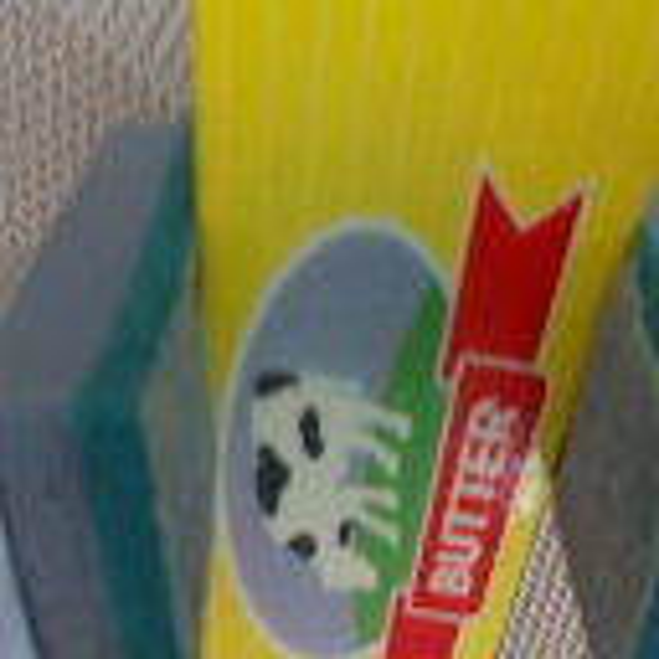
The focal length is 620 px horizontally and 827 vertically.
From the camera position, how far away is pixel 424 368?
0.231 feet

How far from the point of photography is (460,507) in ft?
0.259

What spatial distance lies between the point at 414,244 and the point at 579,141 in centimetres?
1.7

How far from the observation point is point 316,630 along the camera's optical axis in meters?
0.087

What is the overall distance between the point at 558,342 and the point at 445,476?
0.059 ft

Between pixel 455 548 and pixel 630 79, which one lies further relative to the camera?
pixel 455 548

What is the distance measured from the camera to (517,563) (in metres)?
0.084

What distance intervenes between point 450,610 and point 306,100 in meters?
0.056

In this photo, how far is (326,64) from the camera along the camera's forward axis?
5.6 cm

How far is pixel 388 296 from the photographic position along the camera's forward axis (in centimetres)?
6.6

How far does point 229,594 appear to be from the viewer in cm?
8.3

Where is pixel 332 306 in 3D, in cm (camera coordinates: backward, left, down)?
(-6.7, 0.0, -0.2)

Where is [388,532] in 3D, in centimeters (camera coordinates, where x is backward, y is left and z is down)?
(-8.0, -0.8, 1.9)

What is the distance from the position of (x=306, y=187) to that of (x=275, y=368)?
0.054 feet

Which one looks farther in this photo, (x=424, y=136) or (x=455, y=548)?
(x=455, y=548)

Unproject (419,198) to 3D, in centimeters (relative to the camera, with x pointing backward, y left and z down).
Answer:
(-6.2, -0.9, -1.0)

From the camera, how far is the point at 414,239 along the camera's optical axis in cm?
6.4

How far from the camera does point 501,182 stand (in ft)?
0.203

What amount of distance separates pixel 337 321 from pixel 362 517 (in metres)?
0.022
